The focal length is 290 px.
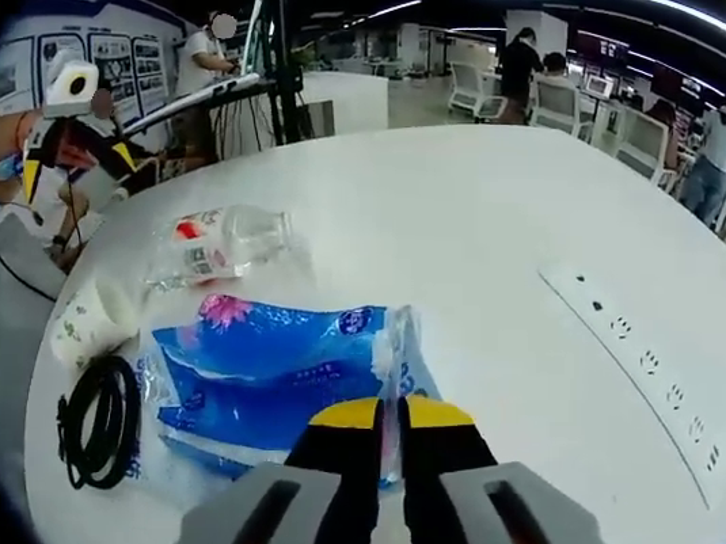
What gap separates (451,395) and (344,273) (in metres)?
0.13

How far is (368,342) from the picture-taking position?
12.1cm

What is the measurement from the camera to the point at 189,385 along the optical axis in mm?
125

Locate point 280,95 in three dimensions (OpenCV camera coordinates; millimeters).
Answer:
(-193, -391, 535)

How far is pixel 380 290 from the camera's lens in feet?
0.71

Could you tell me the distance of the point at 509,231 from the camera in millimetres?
266

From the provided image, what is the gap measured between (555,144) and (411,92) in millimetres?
4646

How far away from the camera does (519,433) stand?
4.99 inches

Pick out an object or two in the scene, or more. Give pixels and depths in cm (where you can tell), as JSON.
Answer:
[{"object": "blue tissue pack", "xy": [270, 379], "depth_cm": 12.1}, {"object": "white power strip", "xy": [635, 364]}]

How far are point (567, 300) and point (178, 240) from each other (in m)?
0.32

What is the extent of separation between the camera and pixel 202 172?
0.45 metres

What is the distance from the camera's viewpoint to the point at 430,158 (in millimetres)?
416

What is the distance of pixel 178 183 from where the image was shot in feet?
1.42

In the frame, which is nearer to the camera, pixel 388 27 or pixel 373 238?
pixel 373 238

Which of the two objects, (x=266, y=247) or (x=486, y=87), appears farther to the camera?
(x=486, y=87)

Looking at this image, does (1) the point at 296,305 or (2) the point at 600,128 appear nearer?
(1) the point at 296,305

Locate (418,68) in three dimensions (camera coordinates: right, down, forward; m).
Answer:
(0.981, -3.883, 4.383)

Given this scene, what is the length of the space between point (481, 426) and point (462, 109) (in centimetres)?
322.9
